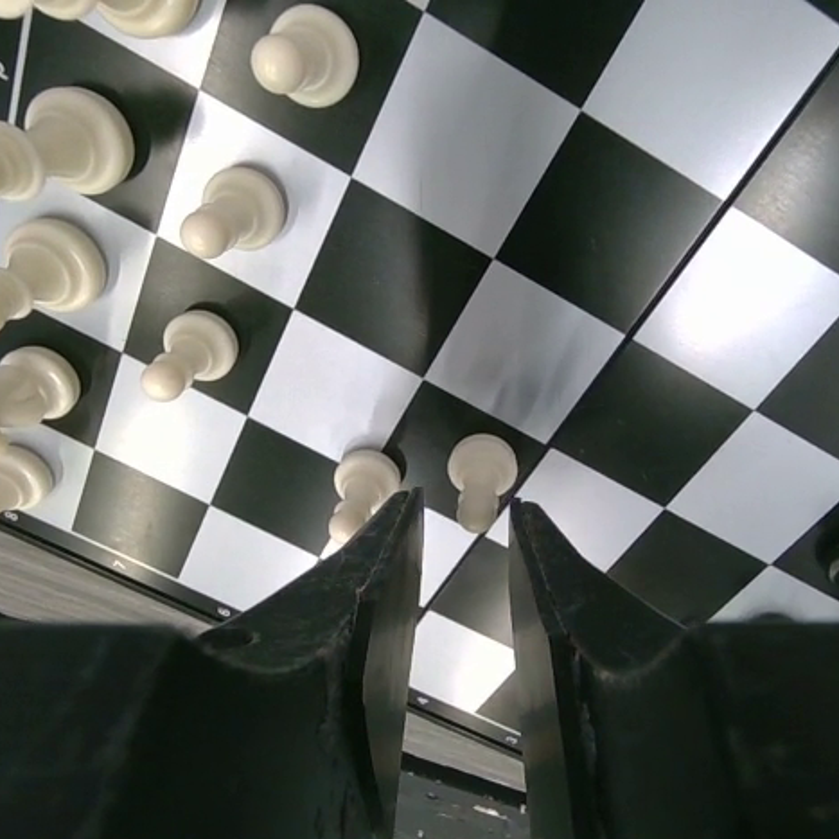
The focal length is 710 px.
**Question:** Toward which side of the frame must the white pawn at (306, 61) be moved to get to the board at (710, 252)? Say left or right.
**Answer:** right

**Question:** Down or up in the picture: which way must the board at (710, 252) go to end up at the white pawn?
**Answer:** up

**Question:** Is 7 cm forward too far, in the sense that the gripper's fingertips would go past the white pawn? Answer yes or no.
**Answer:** Yes

